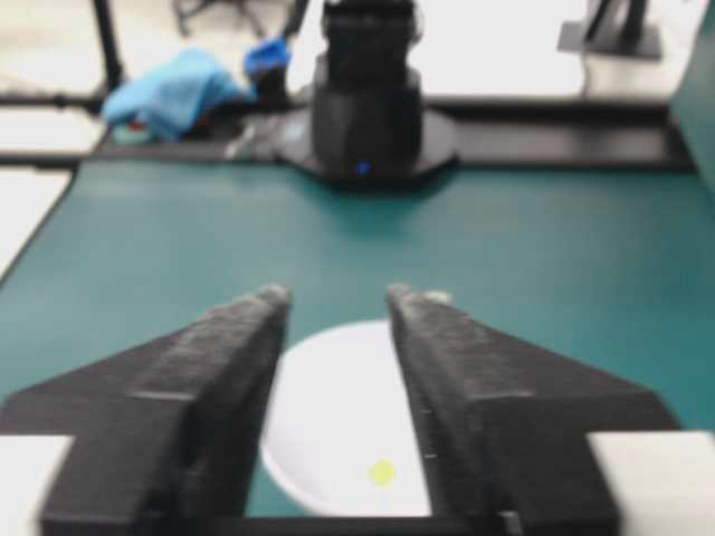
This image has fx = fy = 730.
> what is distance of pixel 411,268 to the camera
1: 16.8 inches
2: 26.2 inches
2
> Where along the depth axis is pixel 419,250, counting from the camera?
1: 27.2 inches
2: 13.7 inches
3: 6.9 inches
1
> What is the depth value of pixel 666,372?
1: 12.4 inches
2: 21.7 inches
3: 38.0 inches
2
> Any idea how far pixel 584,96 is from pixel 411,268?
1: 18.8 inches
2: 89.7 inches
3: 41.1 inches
1
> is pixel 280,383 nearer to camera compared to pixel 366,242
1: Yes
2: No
1
